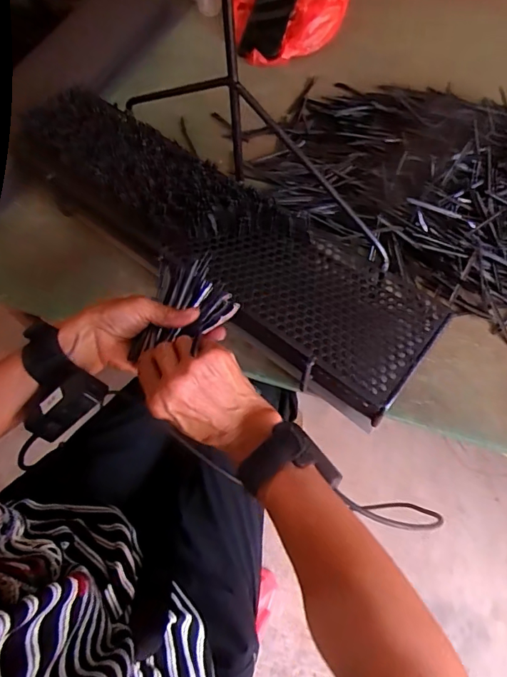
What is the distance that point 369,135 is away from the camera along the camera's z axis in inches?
27.04

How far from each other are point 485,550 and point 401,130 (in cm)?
84.4

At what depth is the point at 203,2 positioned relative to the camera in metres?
0.860

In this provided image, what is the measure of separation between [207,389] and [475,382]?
0.360 meters

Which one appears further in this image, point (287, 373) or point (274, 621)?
point (274, 621)

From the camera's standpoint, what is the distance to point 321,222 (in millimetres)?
645

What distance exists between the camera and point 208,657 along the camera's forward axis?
42.6 cm

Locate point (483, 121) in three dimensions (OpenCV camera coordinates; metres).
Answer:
(0.338, -0.319, 0.678)

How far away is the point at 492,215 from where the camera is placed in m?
0.582

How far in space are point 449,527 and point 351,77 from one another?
35.17 inches

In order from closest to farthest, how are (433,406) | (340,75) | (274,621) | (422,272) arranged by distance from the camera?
1. (433,406)
2. (422,272)
3. (340,75)
4. (274,621)

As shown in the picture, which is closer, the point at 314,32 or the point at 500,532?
the point at 314,32

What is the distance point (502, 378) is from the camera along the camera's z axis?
0.552 m

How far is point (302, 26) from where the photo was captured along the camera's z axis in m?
0.781

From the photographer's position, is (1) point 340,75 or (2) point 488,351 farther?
(1) point 340,75

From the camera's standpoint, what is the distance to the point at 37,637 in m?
0.215

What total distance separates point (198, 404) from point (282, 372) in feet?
0.703

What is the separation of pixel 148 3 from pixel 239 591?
0.963 m

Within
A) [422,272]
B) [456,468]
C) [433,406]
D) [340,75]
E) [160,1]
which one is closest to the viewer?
[433,406]

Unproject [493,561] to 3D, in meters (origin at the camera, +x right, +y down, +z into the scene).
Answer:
(0.496, 0.461, 0.962)

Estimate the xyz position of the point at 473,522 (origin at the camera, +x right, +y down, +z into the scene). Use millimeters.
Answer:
(468, 391, 987)

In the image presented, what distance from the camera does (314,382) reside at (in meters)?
0.513

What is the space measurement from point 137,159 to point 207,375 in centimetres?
33.3
